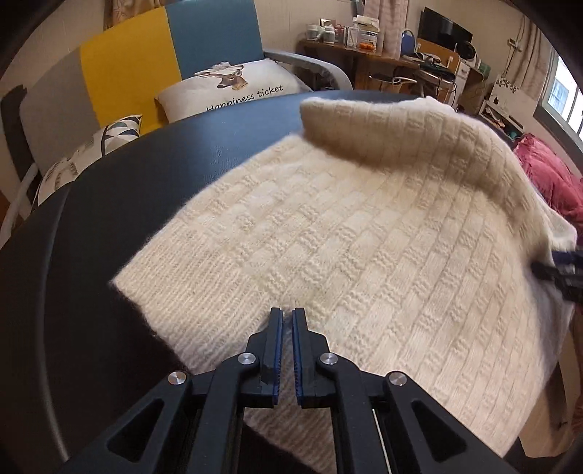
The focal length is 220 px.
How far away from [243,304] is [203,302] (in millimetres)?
30

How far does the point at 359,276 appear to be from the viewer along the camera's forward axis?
0.464 ft

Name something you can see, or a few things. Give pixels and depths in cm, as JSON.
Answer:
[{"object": "deer cushion", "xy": [233, 87], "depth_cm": 57.8}, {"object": "round dark table", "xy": [109, 218], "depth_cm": 18.3}, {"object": "cream knitted sweater", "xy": [364, 255], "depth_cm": 15.0}, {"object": "cluttered wooden desk", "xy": [362, 67], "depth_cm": 76.7}]

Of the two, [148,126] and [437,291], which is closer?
[437,291]

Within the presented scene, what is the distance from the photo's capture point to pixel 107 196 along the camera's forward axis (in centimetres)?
20.2

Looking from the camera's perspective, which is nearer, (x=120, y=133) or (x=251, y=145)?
(x=251, y=145)

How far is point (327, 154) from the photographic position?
22.1 cm

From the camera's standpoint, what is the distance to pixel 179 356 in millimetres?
127

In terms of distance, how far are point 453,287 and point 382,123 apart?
0.170 m

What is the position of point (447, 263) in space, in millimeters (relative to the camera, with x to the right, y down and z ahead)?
(124, 7, 140)

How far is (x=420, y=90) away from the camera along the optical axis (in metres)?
1.084

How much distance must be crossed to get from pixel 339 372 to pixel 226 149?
24.2 cm

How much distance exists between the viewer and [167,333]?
5.31 inches

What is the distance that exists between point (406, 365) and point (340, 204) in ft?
0.436

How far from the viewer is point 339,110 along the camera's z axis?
0.200 m

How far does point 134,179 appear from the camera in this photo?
0.697 ft

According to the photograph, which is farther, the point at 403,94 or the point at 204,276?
the point at 403,94

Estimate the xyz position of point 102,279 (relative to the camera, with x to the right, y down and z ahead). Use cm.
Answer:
(-16.1, 2.2, 14.6)
